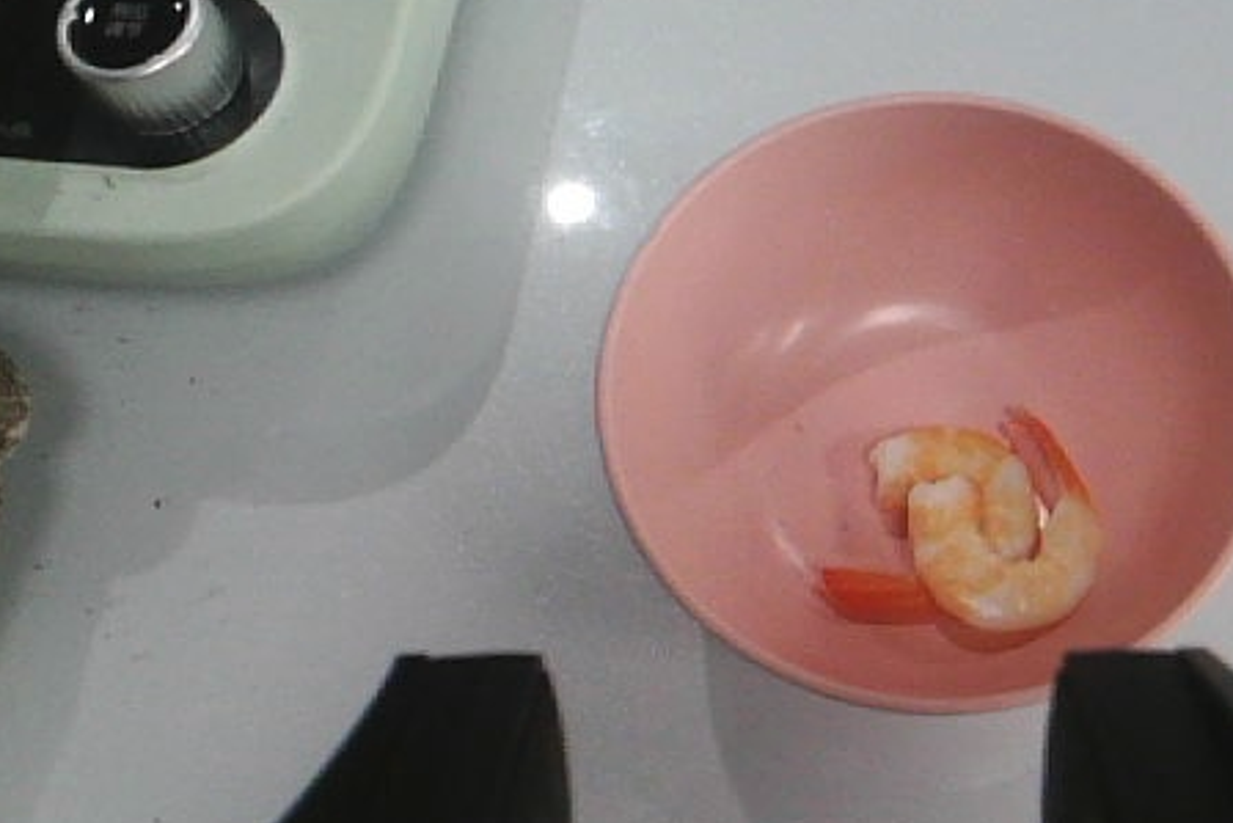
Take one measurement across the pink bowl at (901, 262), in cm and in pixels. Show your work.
Physical size ~ 13.3 cm
Edge pixels: (645, 550), (1221, 249)
Size in pixels = sqrt((1221 - 645)**2 + (550 - 249)**2) = 650 px
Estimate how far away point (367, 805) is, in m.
0.09
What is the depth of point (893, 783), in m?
0.30
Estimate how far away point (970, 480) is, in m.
0.31
